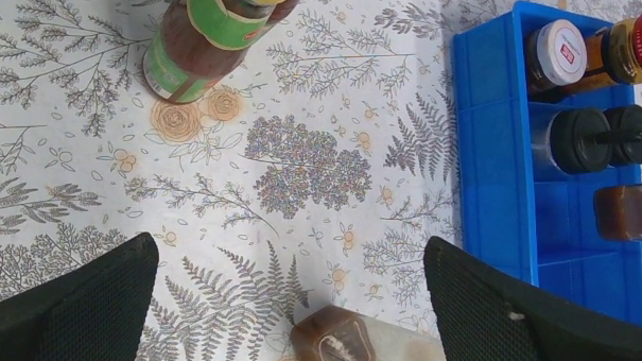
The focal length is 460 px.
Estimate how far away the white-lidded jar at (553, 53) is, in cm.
42.9
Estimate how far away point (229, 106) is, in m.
0.38
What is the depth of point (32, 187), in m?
0.31
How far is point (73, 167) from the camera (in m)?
0.32
